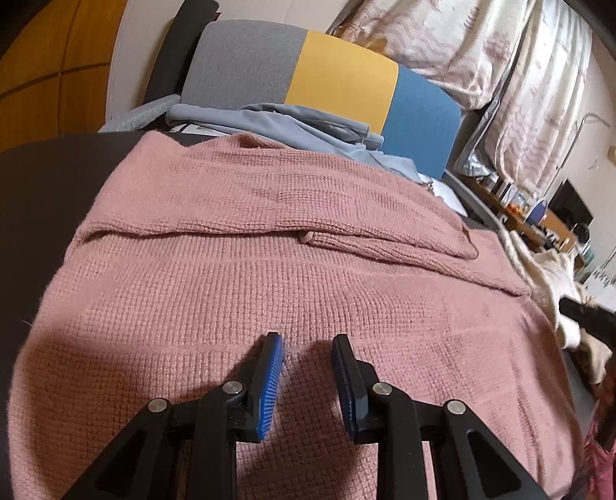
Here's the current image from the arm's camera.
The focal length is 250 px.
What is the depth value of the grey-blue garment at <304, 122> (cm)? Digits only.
72.7
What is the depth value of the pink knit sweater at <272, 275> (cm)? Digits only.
15.1
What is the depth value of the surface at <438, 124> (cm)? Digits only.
88.2
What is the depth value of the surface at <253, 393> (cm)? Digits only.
7.2
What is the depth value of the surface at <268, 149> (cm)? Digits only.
24.9
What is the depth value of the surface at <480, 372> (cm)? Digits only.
14.2
